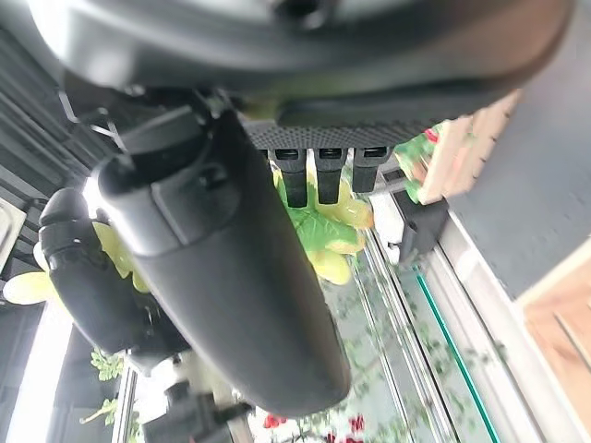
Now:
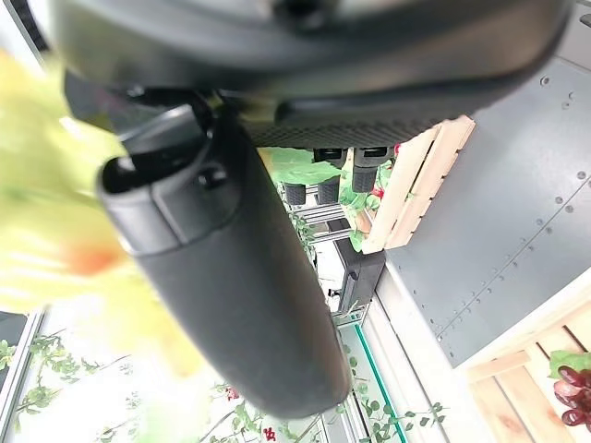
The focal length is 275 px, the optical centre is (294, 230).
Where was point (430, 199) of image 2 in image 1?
[493, 141]
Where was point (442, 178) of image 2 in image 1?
[506, 117]
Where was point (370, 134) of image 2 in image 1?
on the gripper
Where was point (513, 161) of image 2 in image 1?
[582, 94]
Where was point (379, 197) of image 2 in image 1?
[435, 142]
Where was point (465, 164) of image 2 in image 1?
[531, 100]
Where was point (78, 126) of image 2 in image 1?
hidden
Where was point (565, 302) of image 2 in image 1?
out of view
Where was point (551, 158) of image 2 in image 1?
out of view
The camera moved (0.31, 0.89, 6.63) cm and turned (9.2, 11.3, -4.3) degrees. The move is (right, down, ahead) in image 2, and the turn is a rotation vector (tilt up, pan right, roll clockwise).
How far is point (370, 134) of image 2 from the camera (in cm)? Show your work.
In image 1: it moves with the camera, so can't triangulate
Depth ~ 7.6 cm
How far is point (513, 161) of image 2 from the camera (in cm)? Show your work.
In image 1: (582, 94)
Lens distortion: too large to triangulate
Depth ~ 44.9 cm
